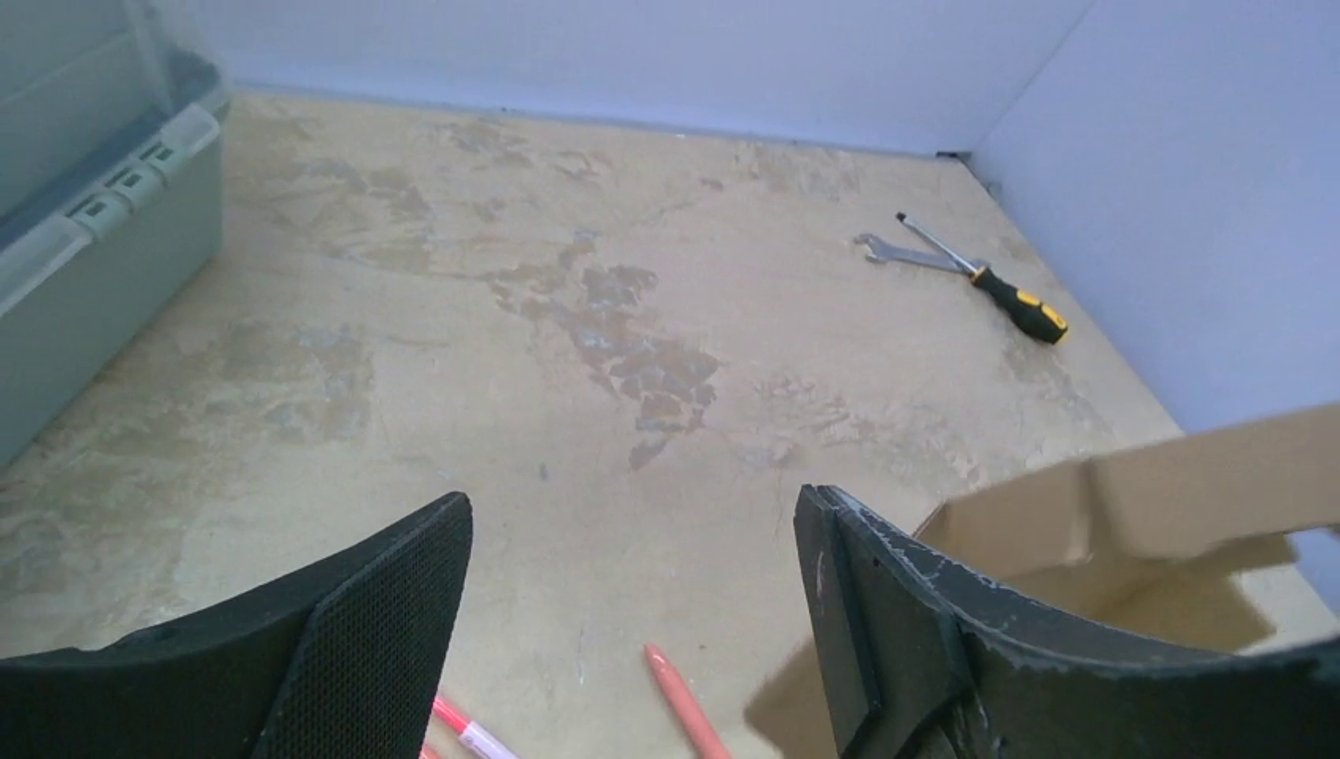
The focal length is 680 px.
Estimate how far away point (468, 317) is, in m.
0.43
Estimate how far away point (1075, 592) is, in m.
0.19
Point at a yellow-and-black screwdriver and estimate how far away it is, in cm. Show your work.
Location: (1035, 317)
Edge pixels: (898, 215), (1061, 338)
Size in pixels = √((1061 - 898)² + (338 - 215)²) = 204 px
True size ≈ 19.7 cm
Distance = focal length × true size / size in pixels = 680 × 19.7 / 204 = 65.7 cm
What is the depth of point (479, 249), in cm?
47.1
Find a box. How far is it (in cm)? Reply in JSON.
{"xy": [114, 94], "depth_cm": 26.2}
